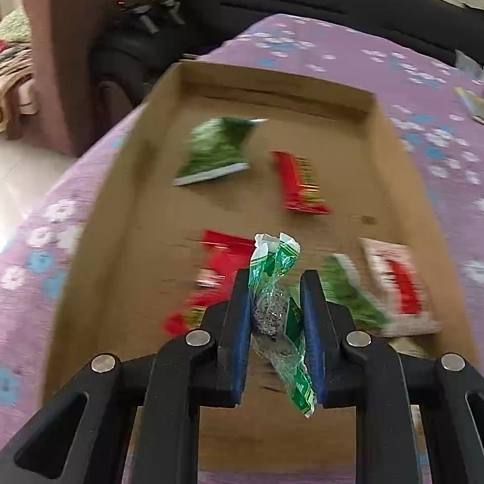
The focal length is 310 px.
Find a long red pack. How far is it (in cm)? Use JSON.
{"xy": [299, 185], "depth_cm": 20.9}
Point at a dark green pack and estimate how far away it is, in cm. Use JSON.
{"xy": [347, 293], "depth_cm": 15.2}
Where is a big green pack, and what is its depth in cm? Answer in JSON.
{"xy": [215, 148], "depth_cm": 20.2}
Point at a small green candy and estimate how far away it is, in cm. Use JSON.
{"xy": [277, 305], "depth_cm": 10.9}
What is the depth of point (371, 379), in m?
0.063
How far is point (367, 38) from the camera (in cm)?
57.3
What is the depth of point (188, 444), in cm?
4.6
